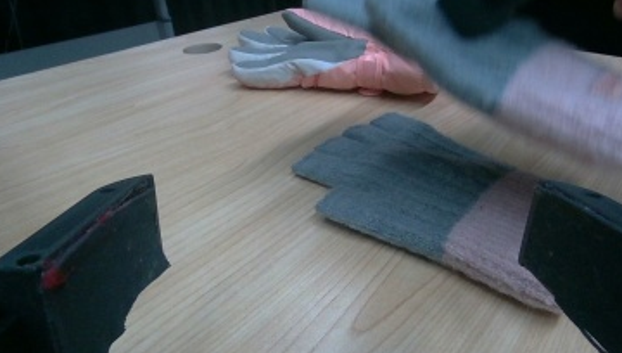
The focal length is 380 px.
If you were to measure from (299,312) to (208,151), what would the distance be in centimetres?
14.7

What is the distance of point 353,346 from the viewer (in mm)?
138

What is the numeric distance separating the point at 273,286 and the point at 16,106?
33.5 cm

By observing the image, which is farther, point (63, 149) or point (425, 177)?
point (63, 149)

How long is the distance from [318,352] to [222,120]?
8.32 inches

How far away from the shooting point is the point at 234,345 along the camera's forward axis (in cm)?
14.0

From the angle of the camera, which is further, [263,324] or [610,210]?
[263,324]

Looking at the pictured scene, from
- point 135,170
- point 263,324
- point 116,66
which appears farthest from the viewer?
point 116,66

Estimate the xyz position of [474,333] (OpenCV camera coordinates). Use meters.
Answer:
(0.062, 0.059, 0.141)

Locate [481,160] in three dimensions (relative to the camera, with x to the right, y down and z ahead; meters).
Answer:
(0.103, -0.010, 0.229)

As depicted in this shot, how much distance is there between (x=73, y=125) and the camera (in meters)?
0.30

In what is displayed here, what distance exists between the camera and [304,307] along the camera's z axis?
0.15 metres

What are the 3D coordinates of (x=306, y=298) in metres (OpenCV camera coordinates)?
(-0.002, 0.051, 0.157)

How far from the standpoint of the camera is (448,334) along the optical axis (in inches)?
5.55

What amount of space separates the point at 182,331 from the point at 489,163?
189 millimetres

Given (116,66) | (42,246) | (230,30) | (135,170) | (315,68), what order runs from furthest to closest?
(230,30), (116,66), (315,68), (135,170), (42,246)

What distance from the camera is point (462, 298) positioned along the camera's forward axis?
0.15 meters

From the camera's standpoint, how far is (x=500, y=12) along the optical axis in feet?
0.49

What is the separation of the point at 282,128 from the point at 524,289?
0.19 metres

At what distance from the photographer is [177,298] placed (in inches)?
6.24

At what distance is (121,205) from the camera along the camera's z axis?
74mm

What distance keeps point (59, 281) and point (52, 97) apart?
380 mm

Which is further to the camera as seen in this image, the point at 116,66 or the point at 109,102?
the point at 116,66
